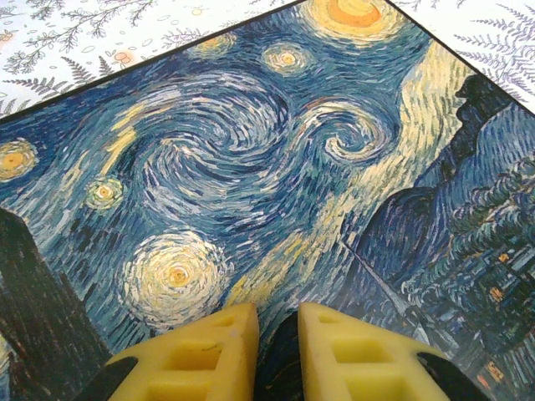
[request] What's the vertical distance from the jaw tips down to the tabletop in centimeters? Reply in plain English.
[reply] The tool tip's height over the tabletop is 8.7 cm.
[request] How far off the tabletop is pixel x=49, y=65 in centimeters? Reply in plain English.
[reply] Pixel x=49, y=65 is 0.0 cm above the tabletop.
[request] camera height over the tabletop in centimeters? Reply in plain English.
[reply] The lens's height over the tabletop is 18.6 cm.
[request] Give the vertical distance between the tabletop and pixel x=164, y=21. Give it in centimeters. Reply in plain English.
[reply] Measured up from the tabletop, pixel x=164, y=21 is at 0.0 cm.
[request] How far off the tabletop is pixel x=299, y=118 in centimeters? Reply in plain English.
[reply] Pixel x=299, y=118 is 7.8 cm above the tabletop.
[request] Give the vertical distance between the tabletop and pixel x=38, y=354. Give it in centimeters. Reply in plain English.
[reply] Relative to the tabletop, the height of pixel x=38, y=354 is 8.5 cm.
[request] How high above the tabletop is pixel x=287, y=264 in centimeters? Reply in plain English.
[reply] Measured up from the tabletop, pixel x=287, y=264 is at 8.2 cm.
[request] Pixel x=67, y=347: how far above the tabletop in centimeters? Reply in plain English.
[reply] Relative to the tabletop, the height of pixel x=67, y=347 is 8.5 cm.
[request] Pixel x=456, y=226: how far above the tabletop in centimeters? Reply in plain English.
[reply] Pixel x=456, y=226 is 8.2 cm above the tabletop.
